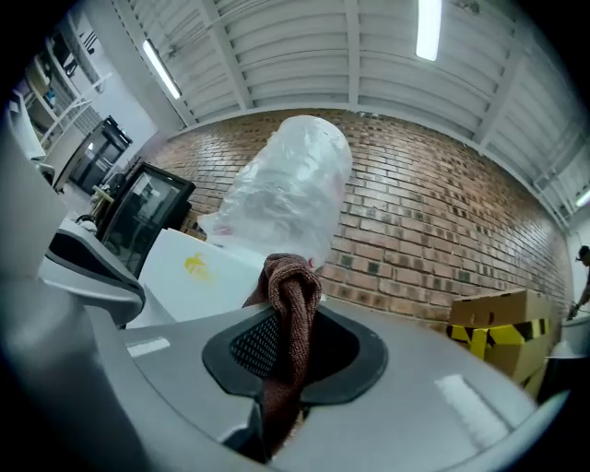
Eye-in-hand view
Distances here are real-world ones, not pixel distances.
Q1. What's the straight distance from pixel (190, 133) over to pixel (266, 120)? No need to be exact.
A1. I'd say 169 centimetres.

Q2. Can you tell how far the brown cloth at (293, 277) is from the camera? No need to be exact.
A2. Somewhere near 9 centimetres.

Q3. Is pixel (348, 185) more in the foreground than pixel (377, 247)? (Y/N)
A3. N.

